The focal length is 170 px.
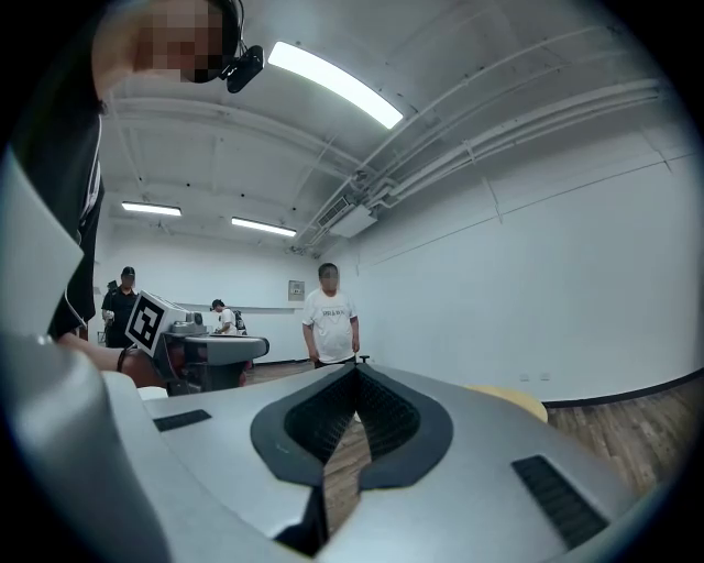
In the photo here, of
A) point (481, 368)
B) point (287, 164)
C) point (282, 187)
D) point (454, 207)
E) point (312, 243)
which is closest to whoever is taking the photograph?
point (481, 368)

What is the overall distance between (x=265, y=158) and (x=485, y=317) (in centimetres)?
370.0

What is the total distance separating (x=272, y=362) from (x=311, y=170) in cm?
438.0

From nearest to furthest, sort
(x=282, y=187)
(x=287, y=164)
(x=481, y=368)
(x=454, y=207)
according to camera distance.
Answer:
(x=481, y=368)
(x=454, y=207)
(x=287, y=164)
(x=282, y=187)

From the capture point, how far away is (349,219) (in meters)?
2.833

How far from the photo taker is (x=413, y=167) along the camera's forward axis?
230.8cm

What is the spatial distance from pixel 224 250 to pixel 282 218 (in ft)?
5.813

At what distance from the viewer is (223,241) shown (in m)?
3.565

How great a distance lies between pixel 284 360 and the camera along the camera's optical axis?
3.999 meters

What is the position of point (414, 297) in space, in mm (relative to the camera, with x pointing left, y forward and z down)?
(-893, 2403, 208)

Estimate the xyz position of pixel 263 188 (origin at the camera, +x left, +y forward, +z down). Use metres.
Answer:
(1.663, 2.592, -1.742)

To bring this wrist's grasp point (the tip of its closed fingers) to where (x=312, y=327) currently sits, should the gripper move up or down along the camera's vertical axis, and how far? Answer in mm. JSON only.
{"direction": "down", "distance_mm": 389}

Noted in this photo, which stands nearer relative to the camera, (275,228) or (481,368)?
(481,368)

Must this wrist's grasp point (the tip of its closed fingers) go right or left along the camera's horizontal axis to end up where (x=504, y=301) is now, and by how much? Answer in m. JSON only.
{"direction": "right", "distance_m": 1.631}

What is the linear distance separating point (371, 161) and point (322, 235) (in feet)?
6.378

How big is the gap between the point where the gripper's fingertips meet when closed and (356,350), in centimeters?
171.4

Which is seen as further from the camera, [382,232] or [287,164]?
[382,232]

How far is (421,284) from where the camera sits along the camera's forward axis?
2.320 metres

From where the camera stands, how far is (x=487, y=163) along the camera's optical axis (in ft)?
5.098

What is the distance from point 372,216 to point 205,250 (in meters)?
4.059

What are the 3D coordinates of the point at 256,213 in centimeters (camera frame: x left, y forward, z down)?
(210.2, 314.8, -150.7)

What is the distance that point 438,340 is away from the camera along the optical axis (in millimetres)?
2030

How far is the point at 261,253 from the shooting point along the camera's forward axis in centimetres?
406.9

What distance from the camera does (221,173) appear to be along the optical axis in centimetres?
204.0

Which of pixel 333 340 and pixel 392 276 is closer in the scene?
pixel 333 340

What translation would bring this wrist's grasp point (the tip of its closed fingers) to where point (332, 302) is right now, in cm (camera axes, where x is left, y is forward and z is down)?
(21.3, 157.8, 14.5)

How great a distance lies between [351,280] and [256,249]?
2.690 m
